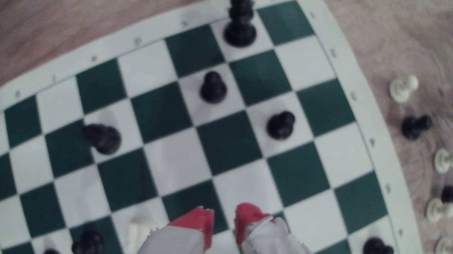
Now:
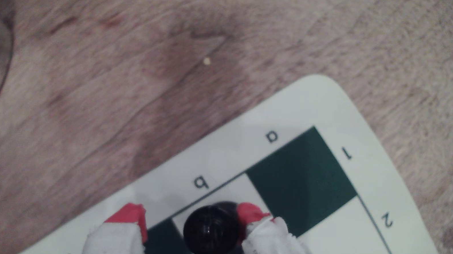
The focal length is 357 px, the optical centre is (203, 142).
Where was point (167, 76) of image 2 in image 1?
out of view
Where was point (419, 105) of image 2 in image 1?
[361, 7]
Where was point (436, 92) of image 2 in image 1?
[375, 6]
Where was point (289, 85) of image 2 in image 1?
out of view
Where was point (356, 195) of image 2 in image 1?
[316, 35]
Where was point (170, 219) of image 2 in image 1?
[209, 24]
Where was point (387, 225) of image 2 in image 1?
[334, 56]
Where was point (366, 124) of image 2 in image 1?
[326, 5]
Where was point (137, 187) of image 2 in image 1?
[193, 7]
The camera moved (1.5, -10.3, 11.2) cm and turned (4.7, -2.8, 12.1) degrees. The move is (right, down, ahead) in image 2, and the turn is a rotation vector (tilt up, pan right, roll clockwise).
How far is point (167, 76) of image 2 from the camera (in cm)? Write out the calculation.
In image 1: out of view, so can't triangulate
Depth ~ 17.0 cm
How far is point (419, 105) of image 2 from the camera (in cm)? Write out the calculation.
In image 1: (361, 7)
Lens distortion: too large to triangulate
Depth ~ 14.5 cm
